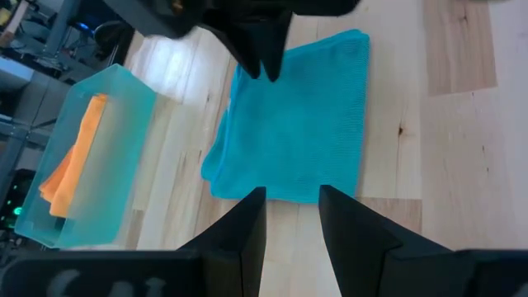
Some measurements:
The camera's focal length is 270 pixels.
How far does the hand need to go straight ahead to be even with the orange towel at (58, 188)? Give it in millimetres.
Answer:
Roughly 266 millimetres.
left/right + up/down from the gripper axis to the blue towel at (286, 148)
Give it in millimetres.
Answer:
The in-plane displacement from the gripper axis to the blue towel at (286, 148) amounts to 8 millimetres right and 25 millimetres down.
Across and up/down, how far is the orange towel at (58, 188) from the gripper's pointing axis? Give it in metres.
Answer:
It's 0.332 metres left and 0.138 metres down in the gripper's frame.
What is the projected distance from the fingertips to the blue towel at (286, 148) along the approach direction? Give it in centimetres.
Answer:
Close to 13.2 centimetres.
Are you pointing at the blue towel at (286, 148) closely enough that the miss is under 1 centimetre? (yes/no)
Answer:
No
